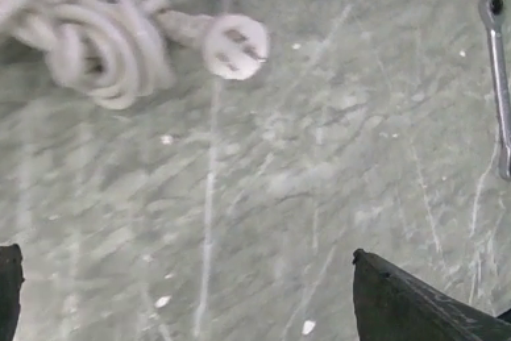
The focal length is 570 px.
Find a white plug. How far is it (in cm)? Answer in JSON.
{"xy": [236, 37], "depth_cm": 29.1}
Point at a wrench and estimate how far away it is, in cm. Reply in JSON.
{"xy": [491, 4], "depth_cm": 39.3}
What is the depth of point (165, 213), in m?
0.328
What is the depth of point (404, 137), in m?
0.388
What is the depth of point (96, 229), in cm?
31.4
